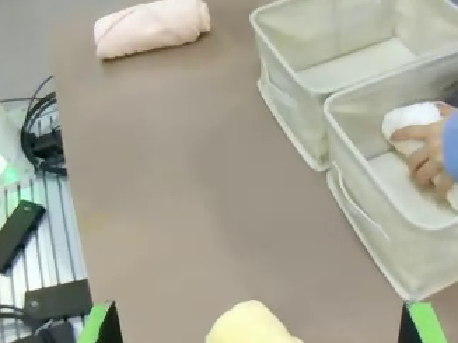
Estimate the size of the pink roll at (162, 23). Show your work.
Physical size ≈ 22.0 cm
Endpoints: (93, 37), (209, 15)
Size in the image = √((209 − 93)² + (37 − 15)²) = 118 px
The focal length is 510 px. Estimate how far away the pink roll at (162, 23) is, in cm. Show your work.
Depth = focal length × physical size / size in the image = 510 × 22.0 / 118 = 95.1 cm
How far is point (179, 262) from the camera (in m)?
0.632
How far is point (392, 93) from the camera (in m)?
0.621
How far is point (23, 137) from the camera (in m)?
0.998
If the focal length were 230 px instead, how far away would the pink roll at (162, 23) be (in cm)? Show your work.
Depth = focal length × physical size / size in the image = 230 × 22.0 / 118 = 42.9 cm
